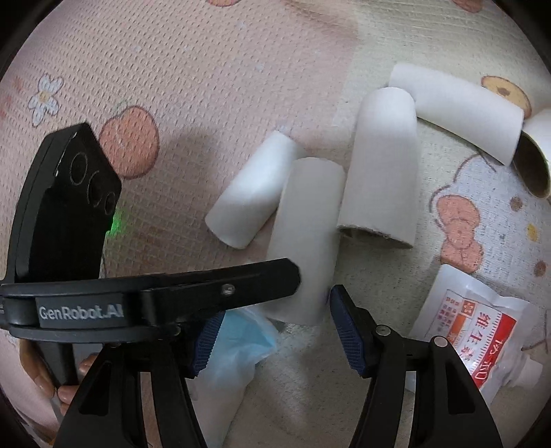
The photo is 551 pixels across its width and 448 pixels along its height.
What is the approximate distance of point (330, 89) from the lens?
0.15 metres

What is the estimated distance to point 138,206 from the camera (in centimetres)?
13.8

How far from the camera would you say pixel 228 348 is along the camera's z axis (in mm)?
112

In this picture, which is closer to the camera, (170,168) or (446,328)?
(446,328)

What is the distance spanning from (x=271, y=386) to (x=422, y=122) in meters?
0.23

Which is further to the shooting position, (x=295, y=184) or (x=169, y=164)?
(x=169, y=164)

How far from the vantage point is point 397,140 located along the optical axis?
0.09 metres

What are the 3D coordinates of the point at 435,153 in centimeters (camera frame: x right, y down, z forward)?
(10.8, -5.3, 10.7)

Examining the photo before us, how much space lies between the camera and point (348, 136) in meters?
0.15

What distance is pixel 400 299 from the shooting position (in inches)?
3.97

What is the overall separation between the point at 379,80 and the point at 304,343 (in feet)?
0.74

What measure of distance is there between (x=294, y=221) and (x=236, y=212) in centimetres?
4.6

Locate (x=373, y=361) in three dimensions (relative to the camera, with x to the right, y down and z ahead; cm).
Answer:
(3.5, 4.7, 6.0)

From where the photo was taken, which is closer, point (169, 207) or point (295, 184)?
point (295, 184)

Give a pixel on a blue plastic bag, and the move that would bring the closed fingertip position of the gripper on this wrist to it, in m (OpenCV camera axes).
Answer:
[240, 344], offset (-0.023, 0.031, -0.015)

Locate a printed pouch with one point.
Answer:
(472, 331)

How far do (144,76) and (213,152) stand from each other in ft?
0.30

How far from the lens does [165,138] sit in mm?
134

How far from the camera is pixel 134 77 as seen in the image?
0.10 meters
